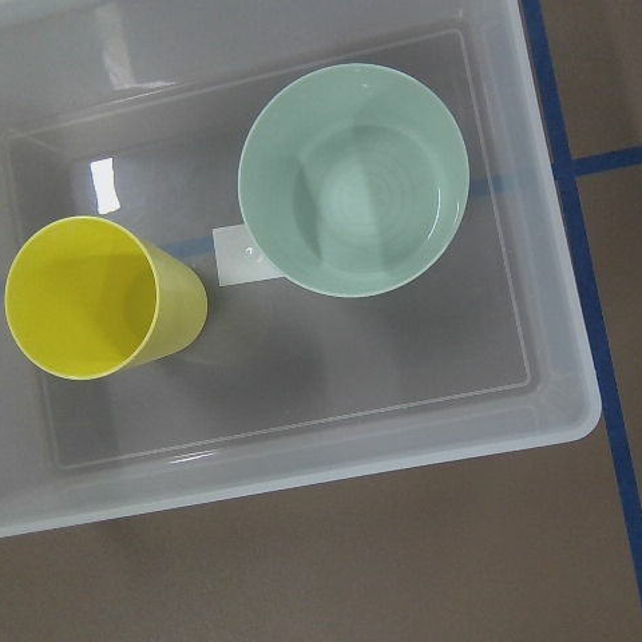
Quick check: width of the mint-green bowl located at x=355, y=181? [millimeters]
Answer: 119
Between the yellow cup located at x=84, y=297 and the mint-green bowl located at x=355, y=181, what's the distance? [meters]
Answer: 0.162
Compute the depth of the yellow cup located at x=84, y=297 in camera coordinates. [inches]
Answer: 13.2
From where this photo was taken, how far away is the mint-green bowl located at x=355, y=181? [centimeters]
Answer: 36.2
